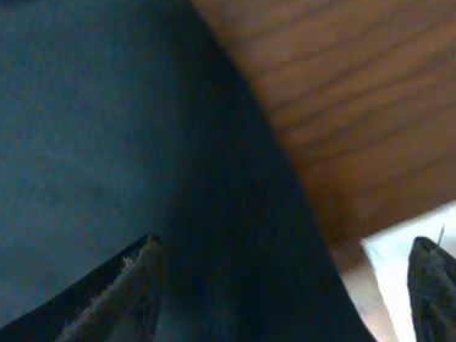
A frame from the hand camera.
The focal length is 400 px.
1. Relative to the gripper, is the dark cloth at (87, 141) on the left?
yes
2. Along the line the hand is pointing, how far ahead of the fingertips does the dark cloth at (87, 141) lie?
3.3 cm
